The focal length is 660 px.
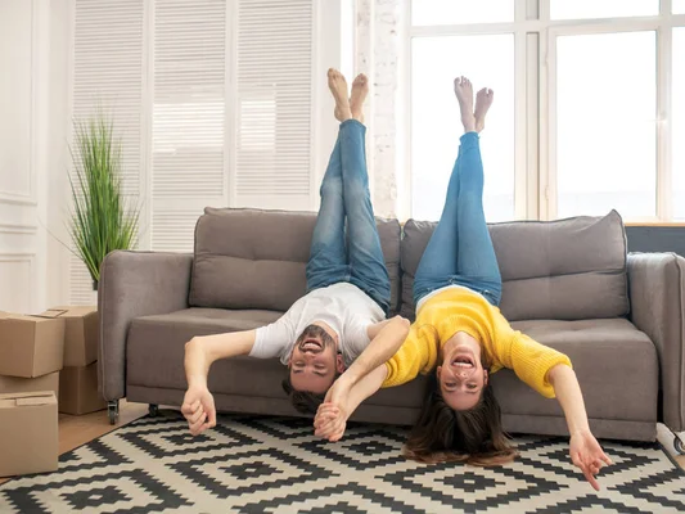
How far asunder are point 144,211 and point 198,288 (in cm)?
173

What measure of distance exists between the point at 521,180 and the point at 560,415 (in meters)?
2.88

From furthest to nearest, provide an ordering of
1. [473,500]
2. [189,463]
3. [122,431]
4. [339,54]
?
[339,54], [122,431], [189,463], [473,500]

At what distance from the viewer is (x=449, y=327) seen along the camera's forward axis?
2178 mm

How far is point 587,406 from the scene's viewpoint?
2.19 metres

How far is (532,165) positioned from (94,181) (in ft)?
9.88

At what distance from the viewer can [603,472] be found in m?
1.96

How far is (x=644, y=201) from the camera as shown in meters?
4.71

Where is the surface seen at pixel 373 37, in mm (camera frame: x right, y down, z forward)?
(215, -1528, 4636)

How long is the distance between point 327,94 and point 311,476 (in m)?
2.93

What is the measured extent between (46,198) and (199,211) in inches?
39.8

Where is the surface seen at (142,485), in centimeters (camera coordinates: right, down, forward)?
(-55, 62, 180)

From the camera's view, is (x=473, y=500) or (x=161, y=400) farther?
(x=161, y=400)

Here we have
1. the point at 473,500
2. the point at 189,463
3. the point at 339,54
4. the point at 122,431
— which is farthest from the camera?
the point at 339,54

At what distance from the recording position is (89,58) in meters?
4.51

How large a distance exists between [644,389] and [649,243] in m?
2.30

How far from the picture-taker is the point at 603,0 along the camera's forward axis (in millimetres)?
4797

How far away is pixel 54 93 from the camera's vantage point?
449 centimetres

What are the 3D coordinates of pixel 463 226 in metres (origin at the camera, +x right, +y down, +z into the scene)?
(0.50, -0.12, 2.74)

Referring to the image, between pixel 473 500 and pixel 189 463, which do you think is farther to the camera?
pixel 189 463

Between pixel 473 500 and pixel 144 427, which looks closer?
pixel 473 500

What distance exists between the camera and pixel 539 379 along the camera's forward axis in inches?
76.6

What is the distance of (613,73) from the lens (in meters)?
4.76
